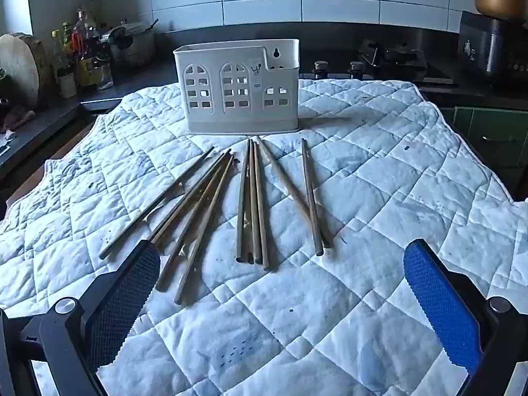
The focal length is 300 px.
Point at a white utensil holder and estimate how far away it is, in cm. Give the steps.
Pixel: (237, 86)
Endpoints: (181, 90), (298, 85)
Span in the image = sqrt((298 - 181)^2 + (90 - 85)^2) = 117 px
Real span ≈ 18.6 cm
Depth = focal length * real span / span in the image = 300 * 18.6 / 117 = 47.7 cm
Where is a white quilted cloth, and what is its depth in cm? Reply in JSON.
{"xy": [316, 358], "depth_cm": 18.0}
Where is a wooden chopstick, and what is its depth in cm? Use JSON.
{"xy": [158, 199], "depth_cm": 33.8}
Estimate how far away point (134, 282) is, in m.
0.083
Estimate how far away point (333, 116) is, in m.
0.544
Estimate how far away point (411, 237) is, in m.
0.277
